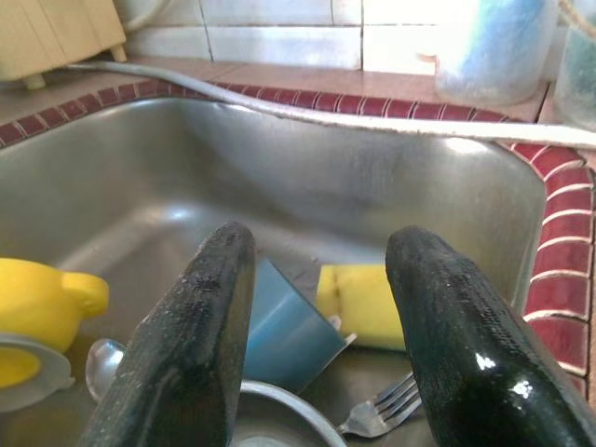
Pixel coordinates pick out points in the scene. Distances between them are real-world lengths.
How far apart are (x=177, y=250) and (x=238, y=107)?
17.8cm

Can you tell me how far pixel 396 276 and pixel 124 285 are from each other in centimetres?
34.8

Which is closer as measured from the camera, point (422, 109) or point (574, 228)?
point (574, 228)

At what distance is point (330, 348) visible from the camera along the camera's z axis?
0.214m

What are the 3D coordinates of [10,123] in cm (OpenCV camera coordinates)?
(-25.5, -8.5, 32.7)

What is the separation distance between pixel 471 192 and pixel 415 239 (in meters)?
0.175

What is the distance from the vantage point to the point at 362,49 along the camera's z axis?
0.336 metres

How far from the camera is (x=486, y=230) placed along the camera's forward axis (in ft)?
0.783

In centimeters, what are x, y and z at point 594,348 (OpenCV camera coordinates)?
(8.3, 3.6, 10.5)

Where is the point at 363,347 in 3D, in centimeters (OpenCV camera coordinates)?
(4.8, 9.6, 28.0)

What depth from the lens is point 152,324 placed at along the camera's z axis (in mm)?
61

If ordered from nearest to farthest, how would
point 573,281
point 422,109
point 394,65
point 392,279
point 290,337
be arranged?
point 392,279, point 573,281, point 290,337, point 422,109, point 394,65

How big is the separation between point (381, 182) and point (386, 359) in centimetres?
13.1

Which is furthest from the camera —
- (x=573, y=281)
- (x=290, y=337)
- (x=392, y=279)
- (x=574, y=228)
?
(x=290, y=337)

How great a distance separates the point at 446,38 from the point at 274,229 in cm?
22.7

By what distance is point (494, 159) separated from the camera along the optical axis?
220 mm

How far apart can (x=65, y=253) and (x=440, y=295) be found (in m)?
0.400

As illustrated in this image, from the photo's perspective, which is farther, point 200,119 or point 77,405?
point 200,119

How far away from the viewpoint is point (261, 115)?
0.318 m

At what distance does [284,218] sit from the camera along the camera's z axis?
0.373m

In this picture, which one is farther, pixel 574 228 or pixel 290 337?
pixel 290 337

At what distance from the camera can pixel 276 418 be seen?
0.626 ft

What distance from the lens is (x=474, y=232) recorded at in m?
0.251
